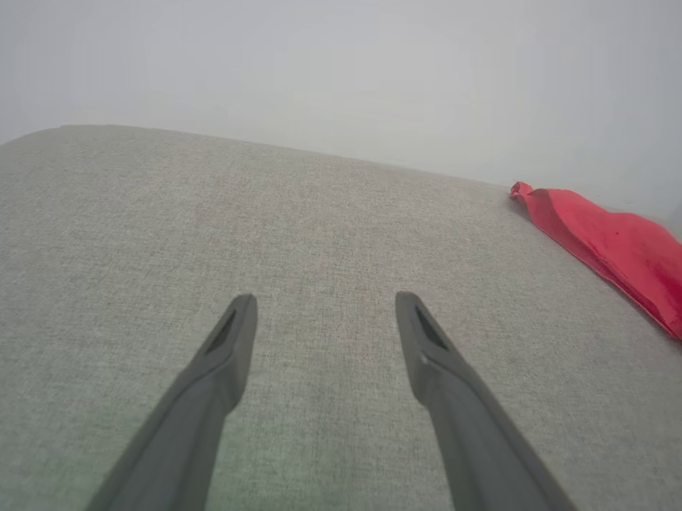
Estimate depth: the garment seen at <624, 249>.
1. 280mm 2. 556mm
1. 280mm
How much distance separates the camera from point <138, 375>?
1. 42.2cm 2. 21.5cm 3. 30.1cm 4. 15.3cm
4. 15.3cm
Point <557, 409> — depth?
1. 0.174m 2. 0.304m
1. 0.174m
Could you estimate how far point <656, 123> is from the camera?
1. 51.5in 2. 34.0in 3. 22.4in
3. 22.4in
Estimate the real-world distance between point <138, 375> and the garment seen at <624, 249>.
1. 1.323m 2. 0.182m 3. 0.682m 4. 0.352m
4. 0.352m
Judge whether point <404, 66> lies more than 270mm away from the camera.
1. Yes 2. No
1. Yes
